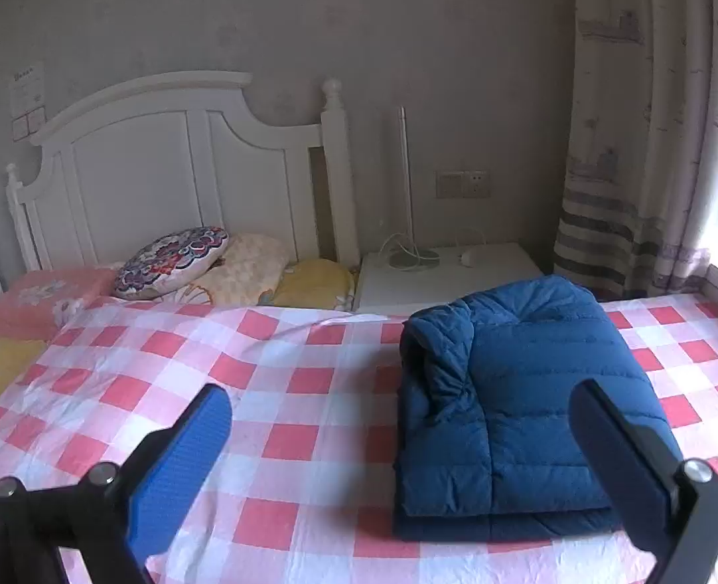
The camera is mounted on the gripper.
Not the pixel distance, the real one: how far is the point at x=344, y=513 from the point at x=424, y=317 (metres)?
0.233 m.
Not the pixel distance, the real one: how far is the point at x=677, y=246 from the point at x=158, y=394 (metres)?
0.874 m.
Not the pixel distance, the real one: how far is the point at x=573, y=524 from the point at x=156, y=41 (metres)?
1.602 m.
